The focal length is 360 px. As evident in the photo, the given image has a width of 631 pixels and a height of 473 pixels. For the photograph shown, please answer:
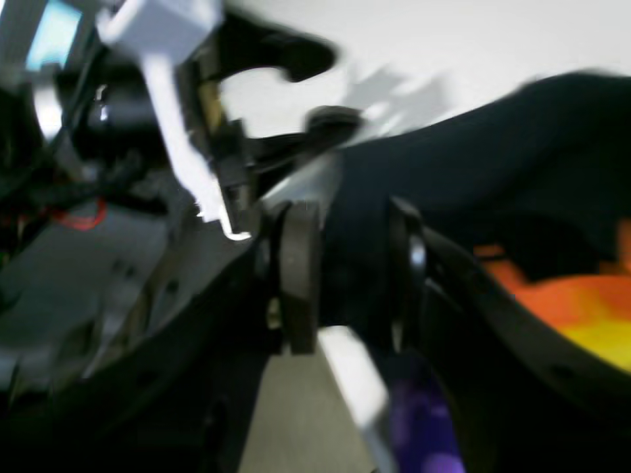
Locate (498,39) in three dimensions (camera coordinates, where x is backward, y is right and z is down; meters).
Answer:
(-0.250, 0.133, -0.143)

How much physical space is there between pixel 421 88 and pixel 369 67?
0.252 feet

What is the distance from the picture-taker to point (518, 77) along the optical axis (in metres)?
0.23

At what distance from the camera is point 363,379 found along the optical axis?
9.49 inches

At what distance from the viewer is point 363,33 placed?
36.6 cm

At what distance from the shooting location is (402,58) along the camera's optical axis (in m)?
0.32

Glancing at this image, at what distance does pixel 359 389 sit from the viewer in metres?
0.24

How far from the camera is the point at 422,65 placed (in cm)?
29.6

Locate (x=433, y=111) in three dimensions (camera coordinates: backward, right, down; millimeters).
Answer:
(-273, 92, -97)

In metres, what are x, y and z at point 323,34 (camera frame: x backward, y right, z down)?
(-0.420, 0.011, -0.235)

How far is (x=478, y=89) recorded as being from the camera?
250 millimetres

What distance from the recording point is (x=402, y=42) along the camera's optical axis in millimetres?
322

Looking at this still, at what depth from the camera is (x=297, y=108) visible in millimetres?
407
